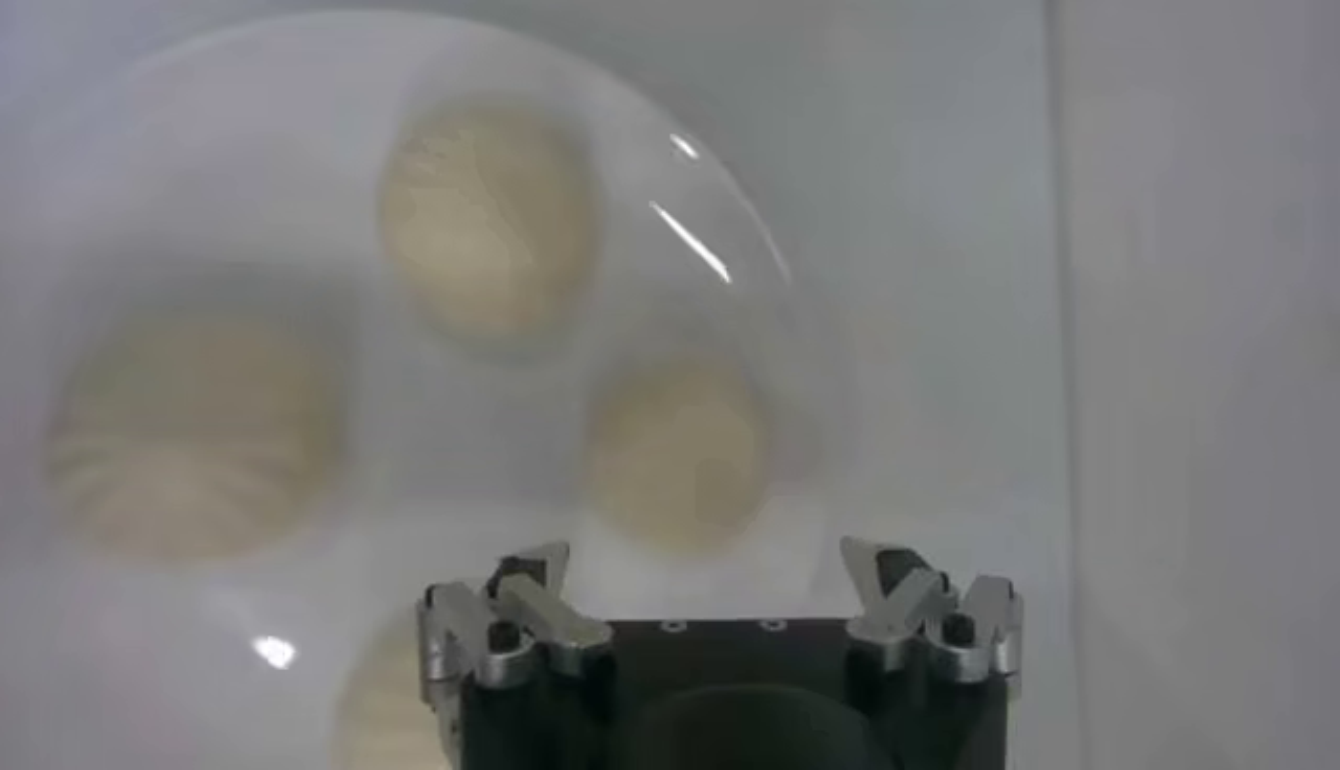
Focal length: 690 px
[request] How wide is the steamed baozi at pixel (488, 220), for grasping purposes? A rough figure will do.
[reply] 8cm or so.
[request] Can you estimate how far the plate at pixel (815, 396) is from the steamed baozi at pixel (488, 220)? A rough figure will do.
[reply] Looks like 16cm.
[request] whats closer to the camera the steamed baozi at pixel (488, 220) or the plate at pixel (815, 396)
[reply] The steamed baozi is nearer.
